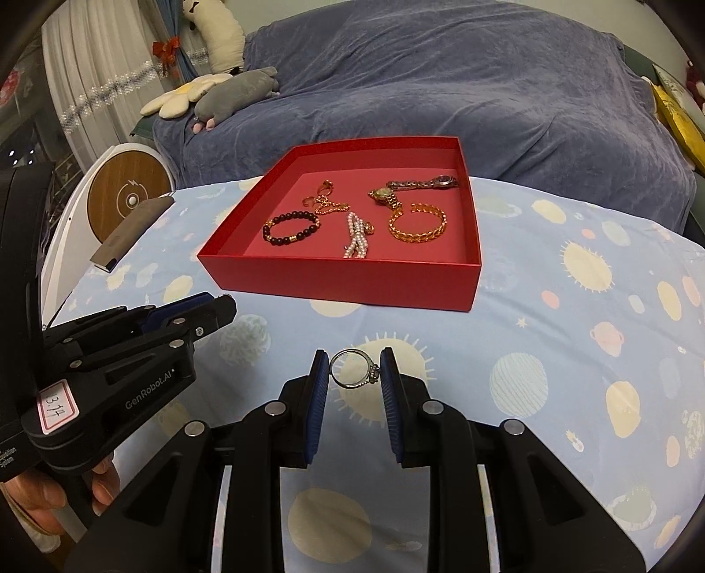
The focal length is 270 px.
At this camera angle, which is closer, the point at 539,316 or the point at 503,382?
the point at 503,382

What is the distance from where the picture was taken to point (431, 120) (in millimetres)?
615

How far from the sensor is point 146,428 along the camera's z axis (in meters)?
0.17

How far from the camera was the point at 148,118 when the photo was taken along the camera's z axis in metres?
0.85

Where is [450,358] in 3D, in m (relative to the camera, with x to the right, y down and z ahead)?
(0.067, 0.050, 0.174)

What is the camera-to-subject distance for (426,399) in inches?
3.36

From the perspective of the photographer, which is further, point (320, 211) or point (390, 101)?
point (390, 101)

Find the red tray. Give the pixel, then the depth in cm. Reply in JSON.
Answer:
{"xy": [348, 286], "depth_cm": 20.3}

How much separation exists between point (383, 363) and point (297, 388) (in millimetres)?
39

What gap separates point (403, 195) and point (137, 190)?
116.2cm

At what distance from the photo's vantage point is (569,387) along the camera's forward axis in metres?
0.14

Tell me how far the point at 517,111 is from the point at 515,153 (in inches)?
5.30

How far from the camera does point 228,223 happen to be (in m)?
0.26

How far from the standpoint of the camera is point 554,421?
12.6 centimetres

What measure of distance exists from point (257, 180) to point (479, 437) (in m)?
0.46

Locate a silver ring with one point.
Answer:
(354, 370)

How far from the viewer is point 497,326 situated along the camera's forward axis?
18.1 centimetres

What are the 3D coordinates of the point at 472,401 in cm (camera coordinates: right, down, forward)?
(7.7, 7.4, 15.2)

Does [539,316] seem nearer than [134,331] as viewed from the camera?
No
